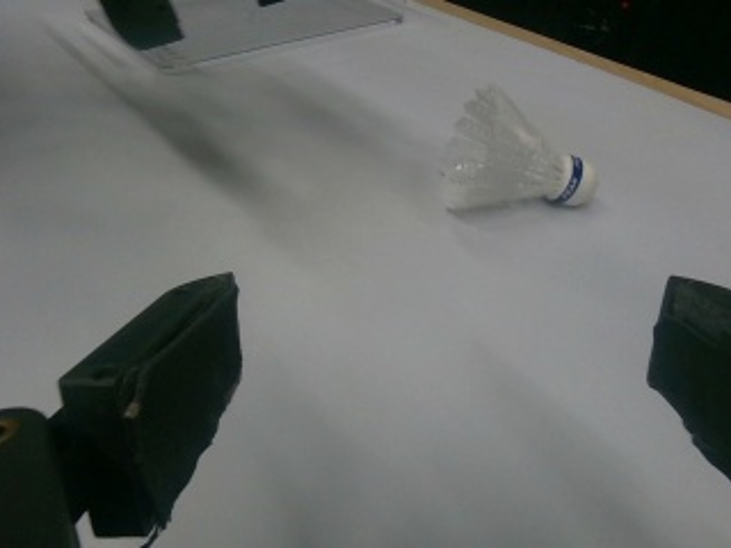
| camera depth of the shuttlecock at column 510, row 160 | 24.9 cm |
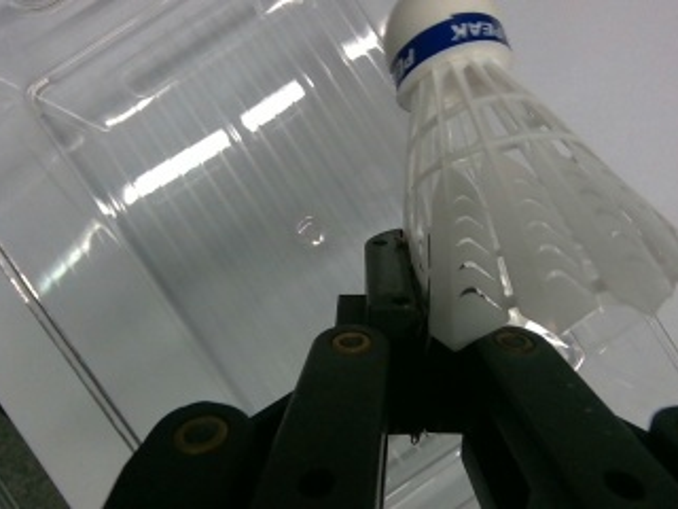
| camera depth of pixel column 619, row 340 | 21.6 cm |
